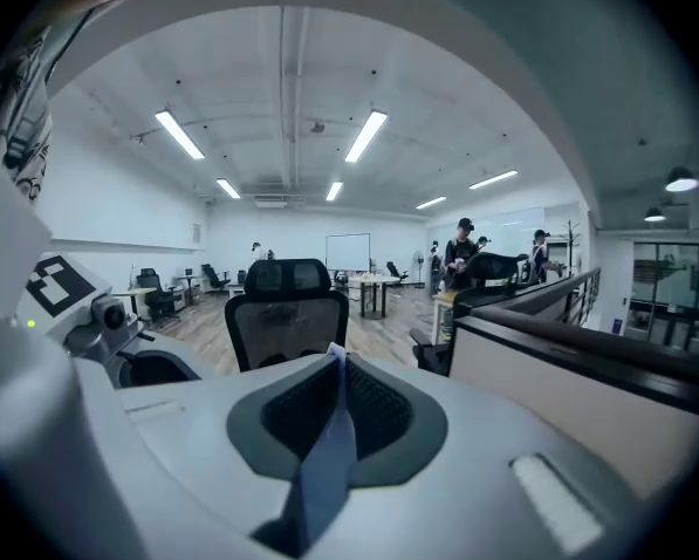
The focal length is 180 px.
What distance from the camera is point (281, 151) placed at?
3022 millimetres

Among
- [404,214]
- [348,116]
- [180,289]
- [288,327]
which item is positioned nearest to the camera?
[288,327]

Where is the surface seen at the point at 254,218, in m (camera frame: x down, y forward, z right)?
(-1.989, 5.148, -3.102)

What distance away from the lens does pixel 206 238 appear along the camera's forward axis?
4786 millimetres

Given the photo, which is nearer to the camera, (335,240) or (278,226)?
(335,240)

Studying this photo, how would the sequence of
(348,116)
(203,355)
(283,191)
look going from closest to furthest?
1. (203,355)
2. (348,116)
3. (283,191)

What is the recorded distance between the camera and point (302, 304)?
2.538 ft

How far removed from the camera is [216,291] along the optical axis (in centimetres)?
514.8

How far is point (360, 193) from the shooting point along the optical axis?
5.745 metres

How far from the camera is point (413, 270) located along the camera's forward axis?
618.2 cm

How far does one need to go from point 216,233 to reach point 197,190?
151.6 centimetres

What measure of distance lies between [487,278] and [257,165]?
4.978 meters

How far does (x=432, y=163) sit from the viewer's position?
12.513ft

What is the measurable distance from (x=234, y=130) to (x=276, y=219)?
3.175 meters

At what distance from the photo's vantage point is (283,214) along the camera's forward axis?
5356mm

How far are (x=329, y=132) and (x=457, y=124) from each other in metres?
2.522

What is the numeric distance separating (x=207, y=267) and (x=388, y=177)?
6267 mm

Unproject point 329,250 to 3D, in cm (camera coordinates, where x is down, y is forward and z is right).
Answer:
(-81.2, 473.3, -54.1)

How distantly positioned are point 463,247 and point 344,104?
9.601ft

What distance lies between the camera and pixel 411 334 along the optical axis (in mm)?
1215

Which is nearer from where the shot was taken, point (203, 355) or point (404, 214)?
point (203, 355)

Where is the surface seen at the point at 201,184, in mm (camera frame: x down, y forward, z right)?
(-2707, 3762, -4263)

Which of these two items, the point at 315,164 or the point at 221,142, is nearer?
the point at 221,142
